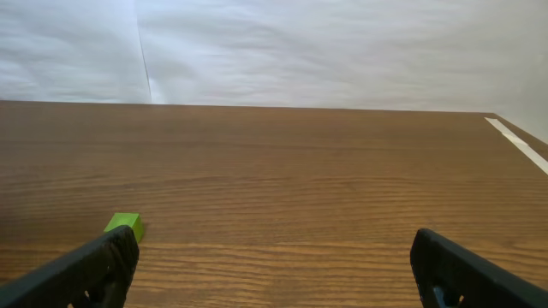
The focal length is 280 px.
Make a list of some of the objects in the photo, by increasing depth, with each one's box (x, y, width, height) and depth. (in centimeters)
1. green cube: [104, 213, 40, 30], 30.3 cm
2. white tape strip: [485, 118, 63, 57], 57.1 cm

